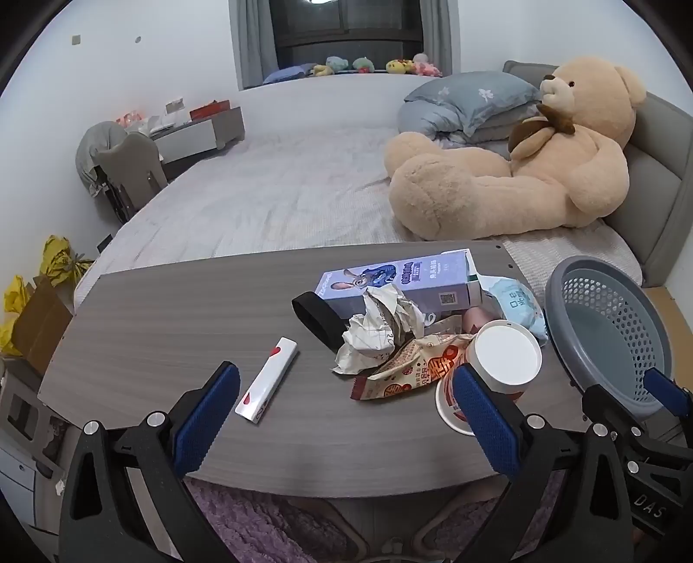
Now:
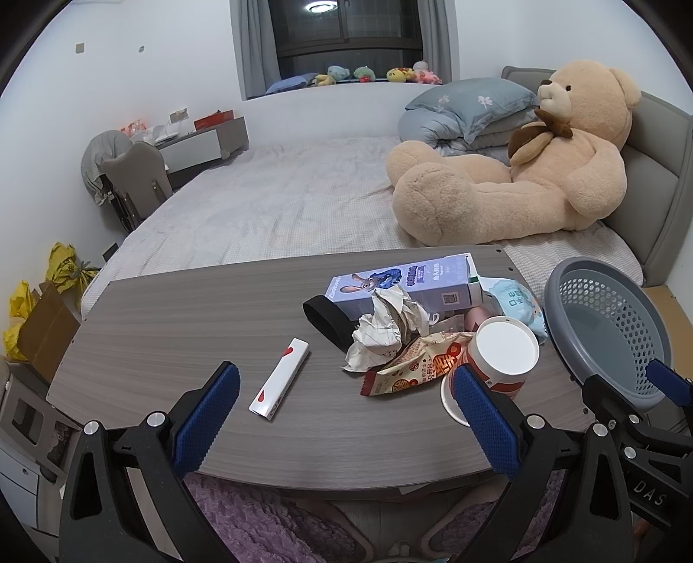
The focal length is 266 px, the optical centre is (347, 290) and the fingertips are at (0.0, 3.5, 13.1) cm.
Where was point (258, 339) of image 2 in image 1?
[248, 338]
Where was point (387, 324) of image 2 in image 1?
[379, 326]
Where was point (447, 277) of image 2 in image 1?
[445, 275]
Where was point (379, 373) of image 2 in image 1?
[370, 379]
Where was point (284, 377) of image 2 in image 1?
[271, 379]
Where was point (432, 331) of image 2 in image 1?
[427, 332]
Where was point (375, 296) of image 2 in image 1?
[367, 295]
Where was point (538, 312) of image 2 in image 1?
[539, 314]
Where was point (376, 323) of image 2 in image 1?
[367, 324]
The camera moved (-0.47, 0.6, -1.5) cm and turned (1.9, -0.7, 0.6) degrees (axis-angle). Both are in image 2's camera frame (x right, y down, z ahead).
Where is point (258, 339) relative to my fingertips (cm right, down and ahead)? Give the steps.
Same point in image 1: (248, 338)
Lens distortion: small
With the camera's turn undone = (248, 338) rotated by (-1.9, 0.7, -0.6) degrees = (252, 348)
Disparity in y = 348 - 339 = 9 px, too small to triangulate
Depth ~ 28.4 cm
Right of the camera ~ -10.0 cm
Down from the camera ~ 5.6 cm
From the fingertips = (right, down, depth) - fingertips = (-10.0, 5.6, 28.4) - (0.0, 3.5, 13.1) = (-10.0, 2.1, 15.3) cm
Would the fingertips close on that exact spot? no
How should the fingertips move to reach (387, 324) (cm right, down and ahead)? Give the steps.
Same point in image 1: (379, 326)
Lens distortion: small
With the camera's turn undone = (379, 326) rotated by (-1.9, 0.7, -0.6) degrees = (383, 335)
Disparity in y = 335 - 324 = 11 px
Pixels from centre = 335 - 290 = 45 px
Depth = (focal length * move down - pixels from centre * move ahead) / disparity = (266 * 0.6 - 45 * (-1.5)) / 11 = (159.6 - (-67.5)) / 11 = 227.1 / 11 = 20.6 cm
Right of the camera = (x - centre x) * depth / focal length = (387 - 347) * 20.6 / 266 = 3.1 cm
Down from the camera = (y - centre y) * depth / focal length = (324 - 290) * 20.6 / 266 = 2.6 cm
From the fingertips = (right, down, depth) - fingertips = (3.1, 2.6, 20.6) - (0.0, 3.5, 13.1) = (3.1, -0.9, 7.5) cm
Would the fingertips close on that exact spot? no
